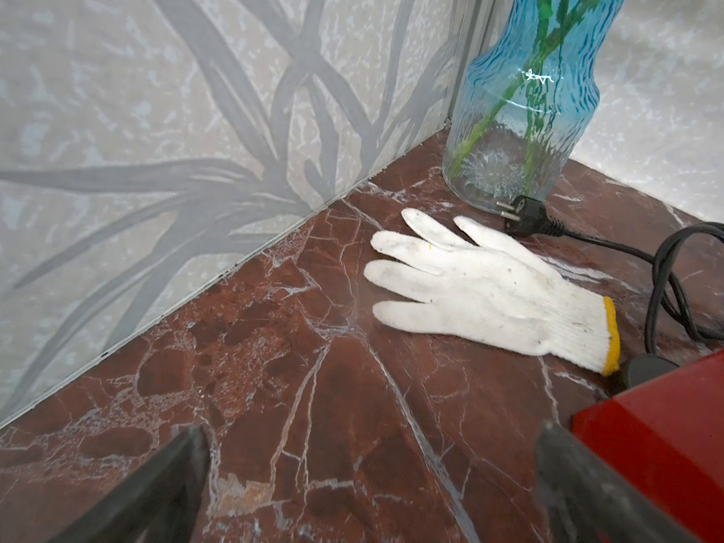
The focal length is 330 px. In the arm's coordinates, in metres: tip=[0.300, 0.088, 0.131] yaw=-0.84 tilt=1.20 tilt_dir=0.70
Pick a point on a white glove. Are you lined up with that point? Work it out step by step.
White glove: pixel (493, 297)
Where the gripper would land if lowered vertically: (351, 501)
Gap right in the image ≈ 0.114 m
Gap up in the image ≈ 0.133 m
Image right, in the arm's axes = (cos(yaw), sin(yaw)) = (cos(-0.84), sin(-0.84)) = (0.667, -0.745)
Image up, in the arm's axes = (-sin(yaw), cos(yaw)) = (0.745, 0.667)
Move = gap right × image right + gap up × image up = 0.114 × (0.667, -0.745) + 0.133 × (0.745, 0.667) = (0.175, 0.004) m
Target = tip + move = (0.300, 0.088) + (0.175, 0.004) = (0.475, 0.092) m
Distance to move = √(0.175² + 0.004²) = 0.175 m
Lined up (within 0.02 m)? 0.175 ≥ 0.02, so no
